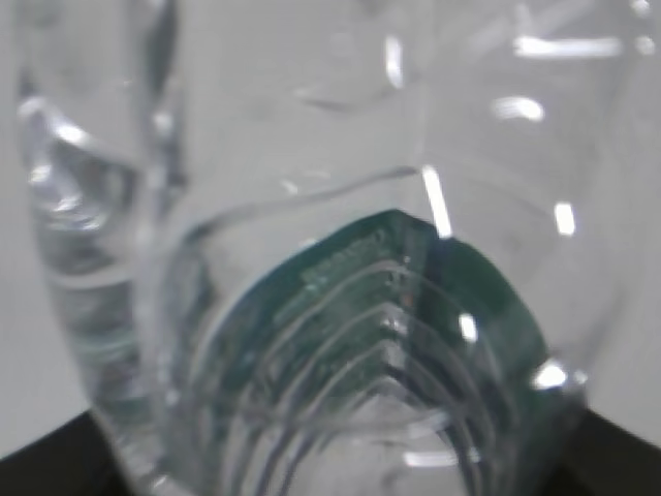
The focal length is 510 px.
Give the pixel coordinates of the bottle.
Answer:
(309, 155)

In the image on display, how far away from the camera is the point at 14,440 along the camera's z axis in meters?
0.264

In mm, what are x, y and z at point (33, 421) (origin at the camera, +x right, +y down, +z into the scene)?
(-159, 102, 272)

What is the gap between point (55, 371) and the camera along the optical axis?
27.9cm

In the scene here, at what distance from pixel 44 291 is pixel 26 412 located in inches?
2.57

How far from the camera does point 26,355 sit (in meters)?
0.259

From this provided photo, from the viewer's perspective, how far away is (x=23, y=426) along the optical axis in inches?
10.48

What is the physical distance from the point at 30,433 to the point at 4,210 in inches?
4.91

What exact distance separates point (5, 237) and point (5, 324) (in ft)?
0.144

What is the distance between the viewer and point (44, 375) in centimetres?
27.3

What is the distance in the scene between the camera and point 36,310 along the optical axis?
0.259m

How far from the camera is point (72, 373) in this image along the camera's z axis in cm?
28.9

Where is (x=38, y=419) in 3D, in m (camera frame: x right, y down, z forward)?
(-0.158, 0.102, 0.275)

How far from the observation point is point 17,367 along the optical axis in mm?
256
